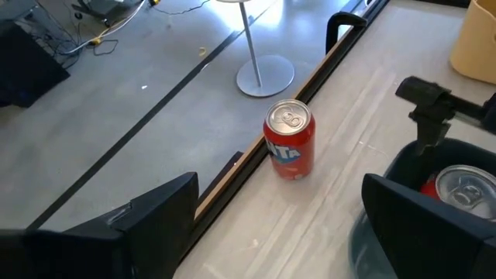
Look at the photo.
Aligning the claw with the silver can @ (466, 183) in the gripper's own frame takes 0.188 meters to the right and 0.058 meters down.
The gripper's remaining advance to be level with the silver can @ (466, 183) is 0.106 meters.
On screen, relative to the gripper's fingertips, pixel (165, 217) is lower.
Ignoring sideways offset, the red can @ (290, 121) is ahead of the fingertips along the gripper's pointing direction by 0.200 meters.
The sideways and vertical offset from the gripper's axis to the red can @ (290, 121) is 0.038 meters to the right and 0.026 meters down.
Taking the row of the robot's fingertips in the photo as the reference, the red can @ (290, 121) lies above it.
